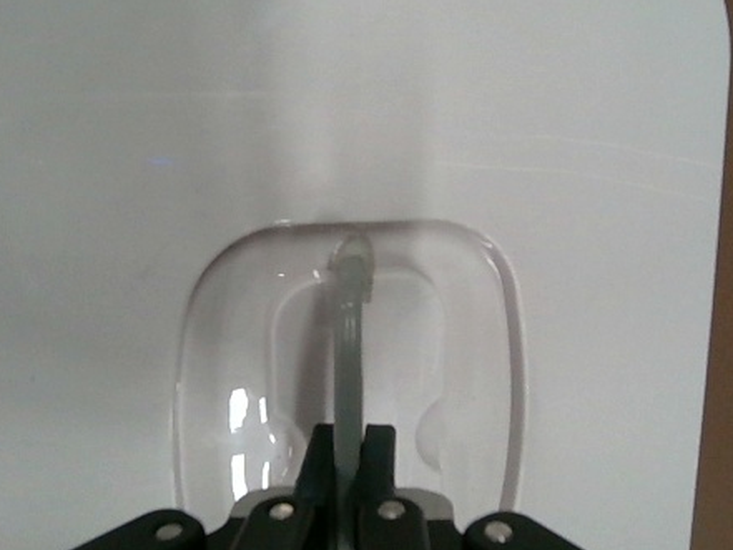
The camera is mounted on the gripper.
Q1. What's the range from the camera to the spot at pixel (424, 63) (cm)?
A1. 17.9 centimetres

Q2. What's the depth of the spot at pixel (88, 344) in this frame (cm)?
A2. 17.8 centimetres

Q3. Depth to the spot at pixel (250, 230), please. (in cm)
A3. 18.1 centimetres

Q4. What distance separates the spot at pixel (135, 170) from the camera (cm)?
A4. 17.3 centimetres

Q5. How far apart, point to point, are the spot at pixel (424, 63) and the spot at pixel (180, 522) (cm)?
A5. 13.1 centimetres

